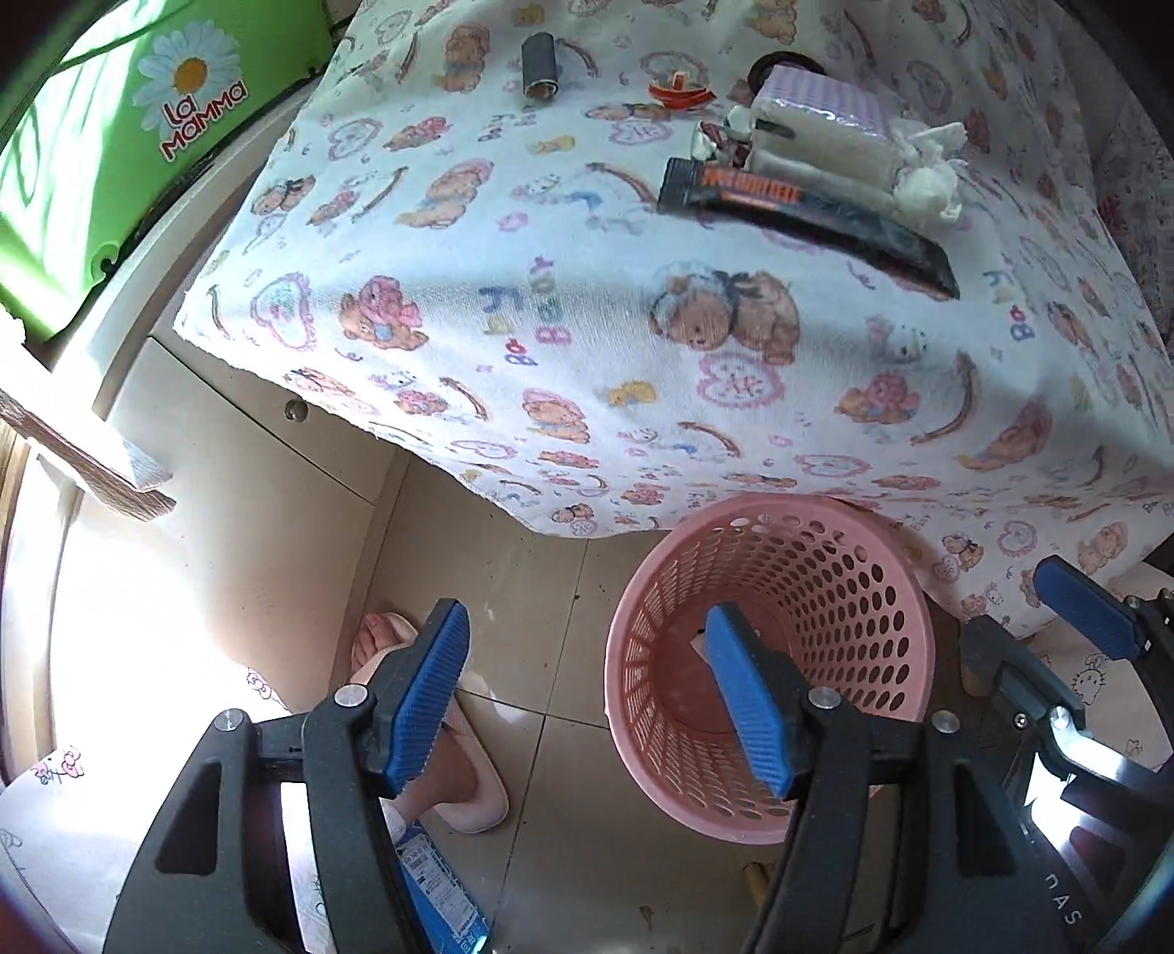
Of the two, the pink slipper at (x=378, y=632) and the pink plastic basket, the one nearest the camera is the pink plastic basket.
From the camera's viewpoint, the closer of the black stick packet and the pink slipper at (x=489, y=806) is the black stick packet.
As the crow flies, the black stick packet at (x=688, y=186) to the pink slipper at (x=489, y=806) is 0.541 m.
